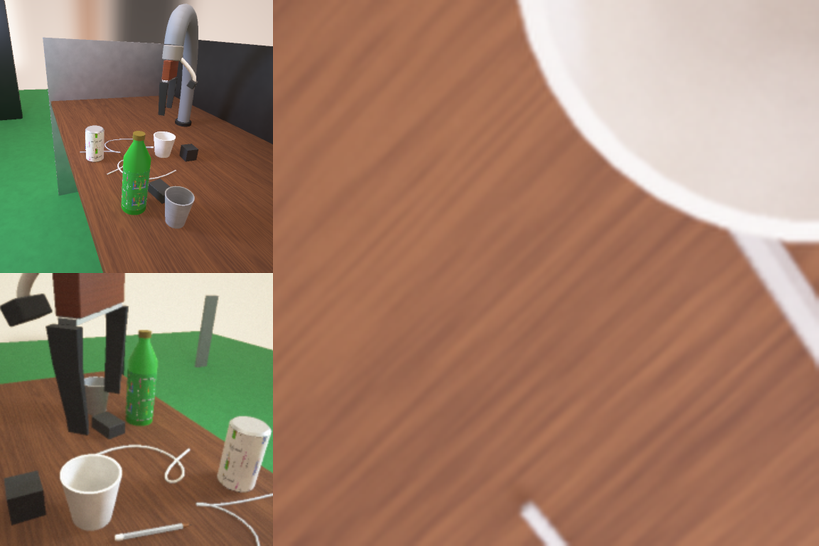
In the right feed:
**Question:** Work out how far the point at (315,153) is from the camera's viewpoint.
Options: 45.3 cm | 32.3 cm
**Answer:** 32.3 cm

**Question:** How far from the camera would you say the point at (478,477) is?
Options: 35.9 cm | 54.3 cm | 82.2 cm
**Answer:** 35.9 cm

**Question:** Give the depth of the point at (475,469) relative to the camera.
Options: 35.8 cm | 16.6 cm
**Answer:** 35.8 cm

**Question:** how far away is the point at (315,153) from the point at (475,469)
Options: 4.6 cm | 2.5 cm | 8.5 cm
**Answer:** 8.5 cm

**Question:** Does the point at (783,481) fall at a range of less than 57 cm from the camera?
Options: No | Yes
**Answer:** Yes

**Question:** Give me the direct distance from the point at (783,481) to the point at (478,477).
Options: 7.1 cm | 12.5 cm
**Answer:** 7.1 cm

